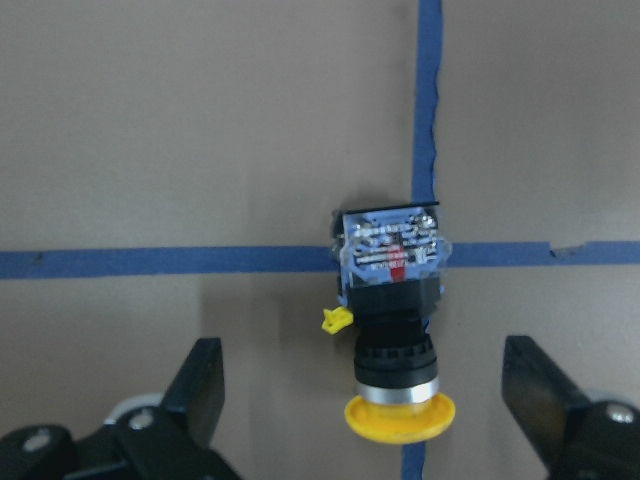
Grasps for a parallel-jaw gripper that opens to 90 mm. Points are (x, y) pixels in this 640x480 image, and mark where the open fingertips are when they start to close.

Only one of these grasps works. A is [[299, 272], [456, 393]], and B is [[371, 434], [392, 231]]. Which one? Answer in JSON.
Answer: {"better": "A", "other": "finger_hits_object"}

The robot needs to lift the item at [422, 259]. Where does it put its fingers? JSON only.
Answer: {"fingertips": [[288, 314], [460, 299]]}

